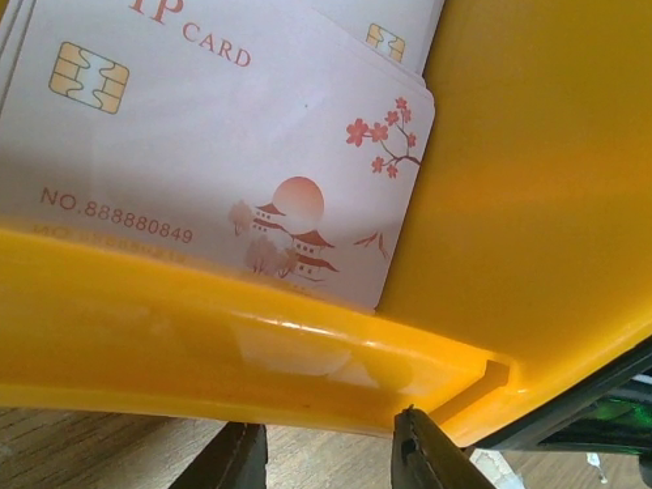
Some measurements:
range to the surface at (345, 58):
117 millimetres
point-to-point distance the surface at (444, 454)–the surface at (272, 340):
29 millimetres
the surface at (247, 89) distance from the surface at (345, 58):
25 millimetres
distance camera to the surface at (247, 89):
106 millimetres
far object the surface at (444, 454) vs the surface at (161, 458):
The surface at (161, 458)
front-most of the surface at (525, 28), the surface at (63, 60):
The surface at (63, 60)
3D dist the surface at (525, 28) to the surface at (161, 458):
120 millimetres
